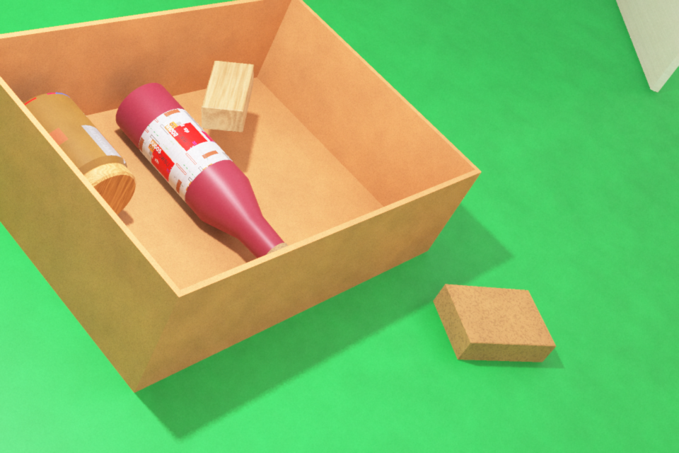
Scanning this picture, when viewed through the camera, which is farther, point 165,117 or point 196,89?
point 196,89

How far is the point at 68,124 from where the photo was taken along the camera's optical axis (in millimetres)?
864

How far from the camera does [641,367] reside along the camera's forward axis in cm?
108.6

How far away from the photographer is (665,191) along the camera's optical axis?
4.574ft

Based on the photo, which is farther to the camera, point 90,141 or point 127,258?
point 90,141

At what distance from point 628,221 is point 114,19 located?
71.7 cm

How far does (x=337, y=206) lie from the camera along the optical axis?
1.061 meters

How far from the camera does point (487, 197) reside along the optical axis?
119.7 cm

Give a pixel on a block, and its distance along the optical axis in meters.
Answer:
[228,96], 0.977 meters

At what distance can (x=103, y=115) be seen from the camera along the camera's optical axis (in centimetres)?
100.7

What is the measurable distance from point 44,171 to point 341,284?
304 millimetres

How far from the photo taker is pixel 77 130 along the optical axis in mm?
863

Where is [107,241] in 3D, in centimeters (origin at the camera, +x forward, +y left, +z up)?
(75.8, 17.8, -1.2)

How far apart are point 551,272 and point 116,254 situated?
1.862ft

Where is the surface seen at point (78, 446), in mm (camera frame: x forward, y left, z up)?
(738, 194, -163)

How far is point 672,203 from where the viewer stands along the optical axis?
1378 mm

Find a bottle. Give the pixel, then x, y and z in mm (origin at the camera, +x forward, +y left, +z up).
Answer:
(196, 167), at (929, 134, 55)

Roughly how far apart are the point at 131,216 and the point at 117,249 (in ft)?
0.575
